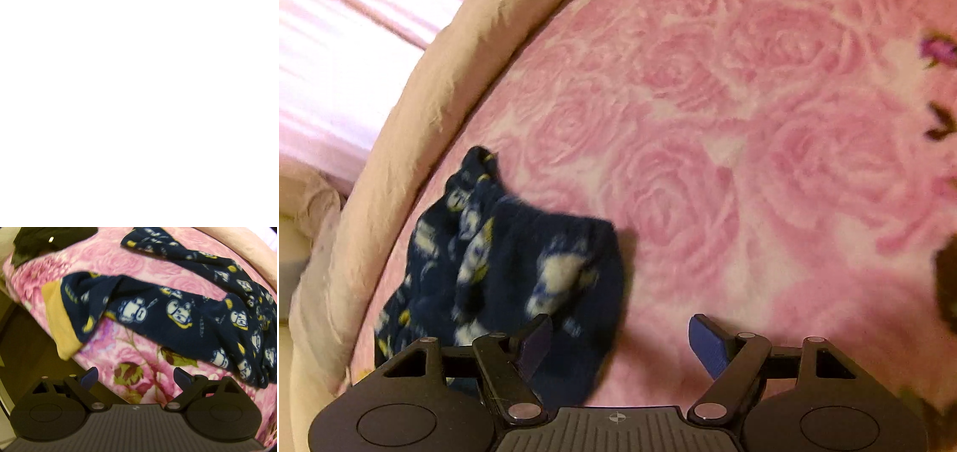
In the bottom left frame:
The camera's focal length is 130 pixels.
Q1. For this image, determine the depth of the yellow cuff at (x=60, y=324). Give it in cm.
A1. Roughly 22.6 centimetres

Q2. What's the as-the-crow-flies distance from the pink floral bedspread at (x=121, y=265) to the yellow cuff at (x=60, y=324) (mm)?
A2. Roughly 209 millimetres

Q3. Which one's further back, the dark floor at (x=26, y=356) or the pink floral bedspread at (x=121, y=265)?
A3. The dark floor

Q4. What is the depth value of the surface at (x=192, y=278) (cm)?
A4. Roughly 30.3 centimetres

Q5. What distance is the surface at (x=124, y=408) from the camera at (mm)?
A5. Roughly 62 millimetres

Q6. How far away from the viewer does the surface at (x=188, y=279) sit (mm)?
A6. Roughly 299 millimetres

